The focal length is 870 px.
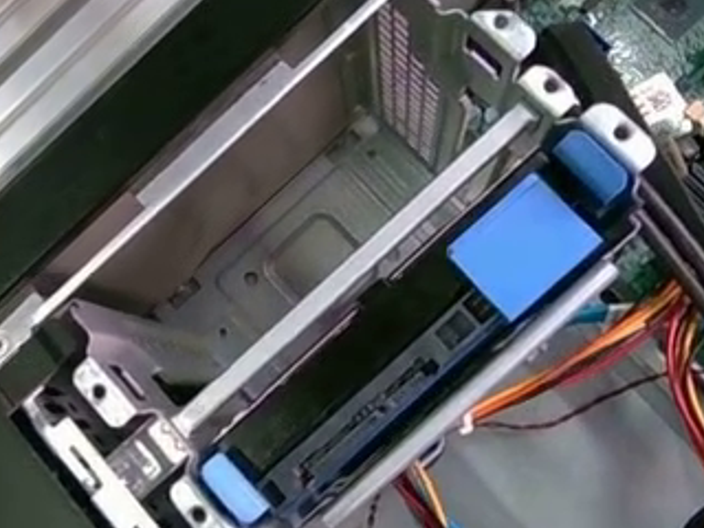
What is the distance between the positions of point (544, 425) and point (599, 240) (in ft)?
0.53

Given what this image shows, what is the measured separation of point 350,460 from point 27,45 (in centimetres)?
27.0

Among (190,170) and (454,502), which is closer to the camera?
(190,170)

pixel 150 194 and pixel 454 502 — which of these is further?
pixel 454 502

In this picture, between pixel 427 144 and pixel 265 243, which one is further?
pixel 265 243

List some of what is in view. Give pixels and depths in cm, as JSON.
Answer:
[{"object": "disk", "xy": [408, 342], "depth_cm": 19.6}]

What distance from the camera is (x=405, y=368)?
197 millimetres

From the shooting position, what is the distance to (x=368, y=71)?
0.964ft

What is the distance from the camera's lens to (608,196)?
0.628 ft

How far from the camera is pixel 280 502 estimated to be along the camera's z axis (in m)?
0.19

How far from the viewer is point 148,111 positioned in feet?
0.61

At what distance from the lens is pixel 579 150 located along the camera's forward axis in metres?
0.19

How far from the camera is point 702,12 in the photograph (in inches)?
13.47

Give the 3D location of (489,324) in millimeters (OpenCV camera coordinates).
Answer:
(30, 13, 197)

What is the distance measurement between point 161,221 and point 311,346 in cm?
8.3

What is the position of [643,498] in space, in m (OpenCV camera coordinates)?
(0.107, 0.087, 0.338)

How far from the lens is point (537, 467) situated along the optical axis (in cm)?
34.1

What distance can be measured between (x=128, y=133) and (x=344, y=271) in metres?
0.06
